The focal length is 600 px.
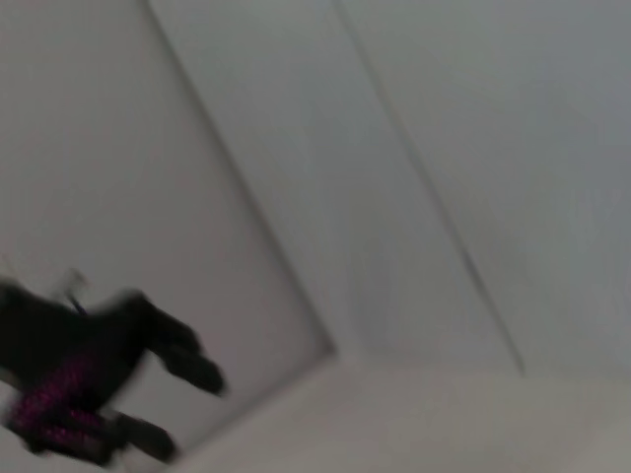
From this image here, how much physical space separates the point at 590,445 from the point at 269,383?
567 mm

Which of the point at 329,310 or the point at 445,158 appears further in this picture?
the point at 329,310

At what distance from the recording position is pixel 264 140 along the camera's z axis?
84.9 cm

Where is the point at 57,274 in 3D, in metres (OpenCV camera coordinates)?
(-0.368, 0.049, 0.837)

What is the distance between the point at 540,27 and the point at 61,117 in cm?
65.7

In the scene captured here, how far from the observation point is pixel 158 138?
2.987ft

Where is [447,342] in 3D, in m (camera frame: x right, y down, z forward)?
(0.159, 0.132, 0.762)

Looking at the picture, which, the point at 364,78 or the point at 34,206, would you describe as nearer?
the point at 364,78

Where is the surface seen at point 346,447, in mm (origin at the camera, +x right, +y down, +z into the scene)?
(28, 239, 687)

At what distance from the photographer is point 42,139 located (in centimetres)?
83.6

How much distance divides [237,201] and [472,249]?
0.45 m

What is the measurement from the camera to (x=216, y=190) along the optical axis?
95.1cm

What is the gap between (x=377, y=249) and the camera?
0.77 meters

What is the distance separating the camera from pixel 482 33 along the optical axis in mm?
509

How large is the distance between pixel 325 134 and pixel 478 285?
257mm

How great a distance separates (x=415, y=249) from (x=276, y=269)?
0.34m

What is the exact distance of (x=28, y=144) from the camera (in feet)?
2.71

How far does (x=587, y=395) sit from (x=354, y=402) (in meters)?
0.31

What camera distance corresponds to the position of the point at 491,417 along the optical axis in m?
0.62

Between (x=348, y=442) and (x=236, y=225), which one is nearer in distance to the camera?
(x=348, y=442)

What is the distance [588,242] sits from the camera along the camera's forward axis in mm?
530
